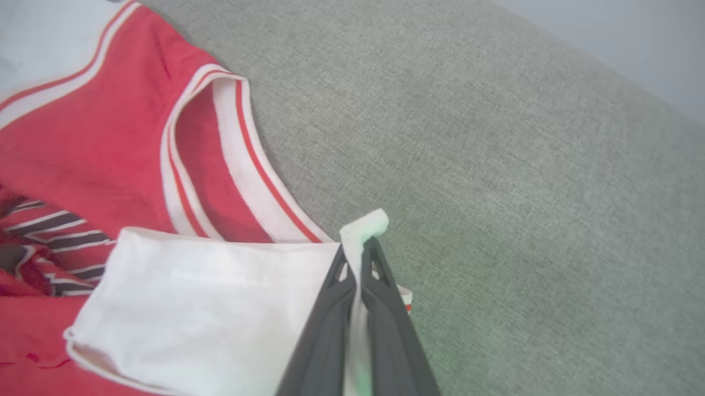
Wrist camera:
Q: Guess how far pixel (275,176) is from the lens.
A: 14.9 cm.
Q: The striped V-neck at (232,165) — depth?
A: 15.0 cm.
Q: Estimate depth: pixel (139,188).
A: 14.4 cm.
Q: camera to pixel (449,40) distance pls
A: 18.0 cm.
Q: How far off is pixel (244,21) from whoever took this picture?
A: 17.8 cm.
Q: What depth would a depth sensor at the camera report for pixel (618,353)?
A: 13.5 cm.
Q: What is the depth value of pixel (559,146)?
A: 16.2 cm.
